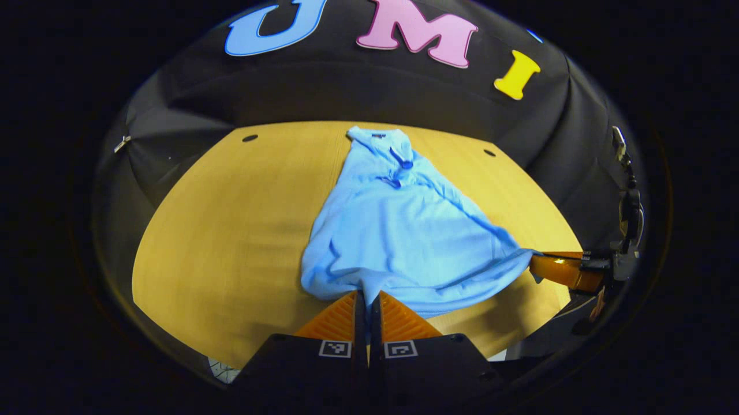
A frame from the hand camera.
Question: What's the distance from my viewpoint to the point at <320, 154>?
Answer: 15.7in

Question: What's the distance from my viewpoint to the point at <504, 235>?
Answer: 9.8in

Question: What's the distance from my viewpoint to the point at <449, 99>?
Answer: 18.3in

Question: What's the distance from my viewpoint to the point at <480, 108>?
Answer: 18.7in

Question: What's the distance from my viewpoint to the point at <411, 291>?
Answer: 6.5in

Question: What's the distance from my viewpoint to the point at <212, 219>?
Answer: 9.4in

